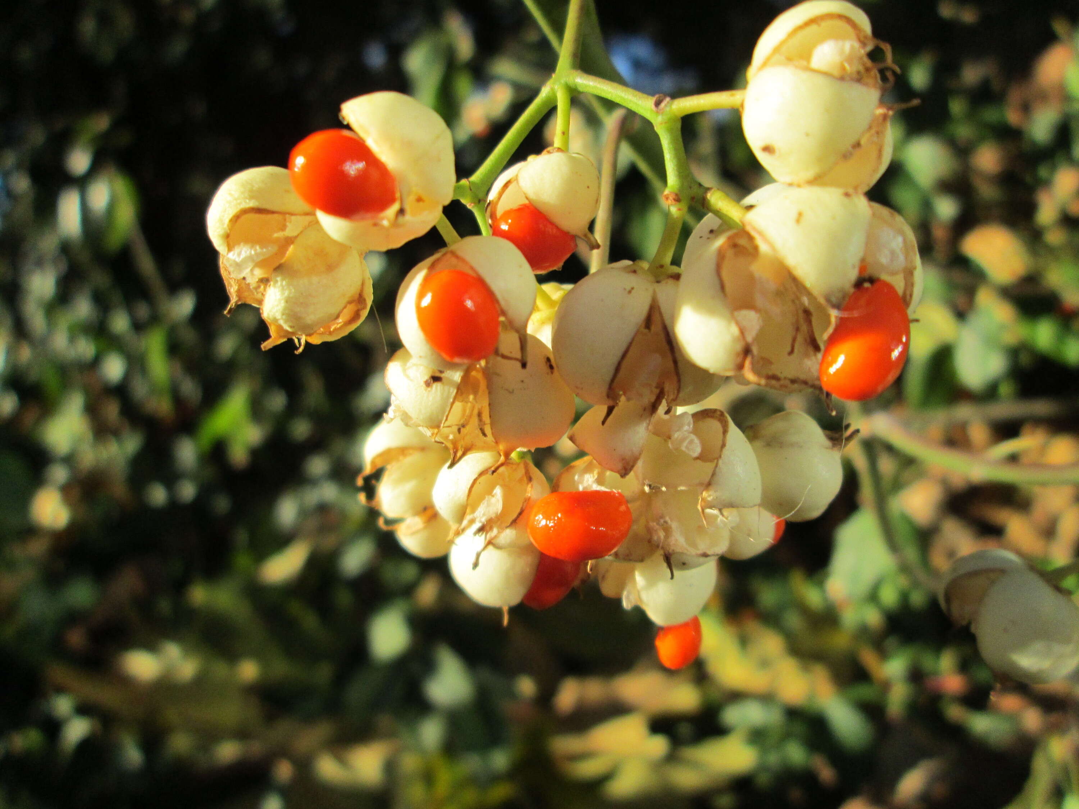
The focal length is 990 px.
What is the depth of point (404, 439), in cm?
6.4
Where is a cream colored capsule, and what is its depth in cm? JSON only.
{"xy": [707, 304], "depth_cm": 4.6}
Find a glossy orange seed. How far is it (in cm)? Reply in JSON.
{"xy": [866, 343], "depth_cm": 4.5}
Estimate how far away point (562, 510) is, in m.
0.051
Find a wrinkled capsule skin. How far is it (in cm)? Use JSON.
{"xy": [286, 259], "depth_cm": 5.3}
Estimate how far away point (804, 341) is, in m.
0.049
